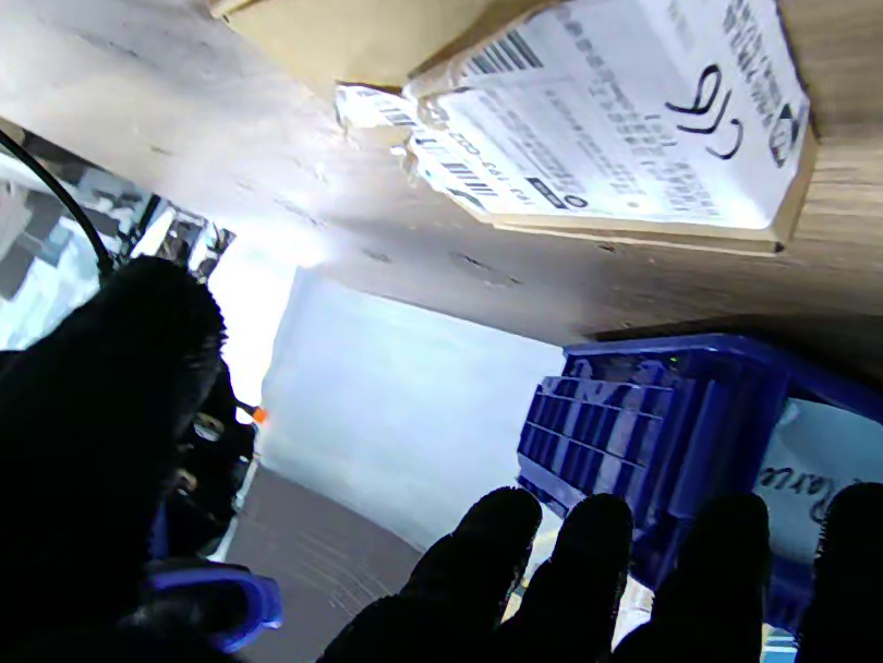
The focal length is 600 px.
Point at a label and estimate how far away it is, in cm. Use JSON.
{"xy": [612, 110], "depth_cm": 11.6}
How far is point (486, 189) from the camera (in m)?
0.18
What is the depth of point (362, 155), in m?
0.30
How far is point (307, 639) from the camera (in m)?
0.87
